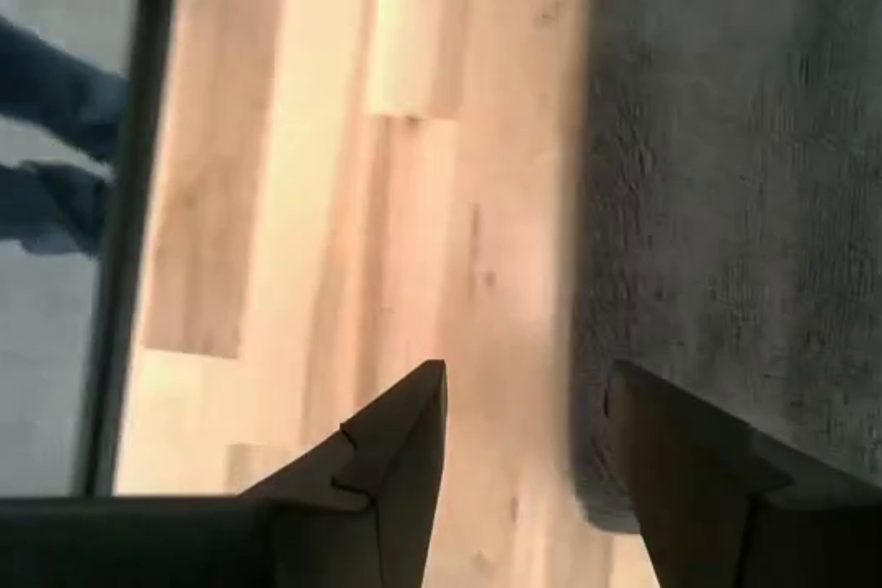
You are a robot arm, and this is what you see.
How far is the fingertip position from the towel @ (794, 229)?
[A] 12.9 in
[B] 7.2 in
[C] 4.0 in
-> [B]
